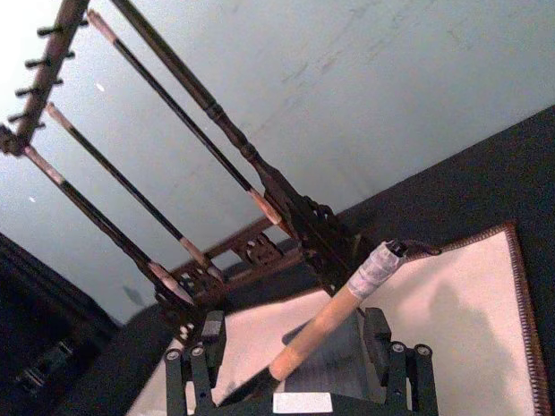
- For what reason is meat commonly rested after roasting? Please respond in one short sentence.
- Meat is rested so that it retains more of its juices when it is carved.
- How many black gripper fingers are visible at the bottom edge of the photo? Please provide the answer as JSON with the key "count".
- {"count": 2}
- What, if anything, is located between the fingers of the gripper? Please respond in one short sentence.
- A light brown, stick-like object with a whitish wrapped end is between the gripper's fingers.
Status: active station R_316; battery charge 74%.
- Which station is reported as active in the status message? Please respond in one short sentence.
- The active station is R_316.
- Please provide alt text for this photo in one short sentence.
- A tilted view from a gripper shows a dark carved wooden rack with slender brushes hanging before a pale wall.
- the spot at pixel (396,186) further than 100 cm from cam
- no
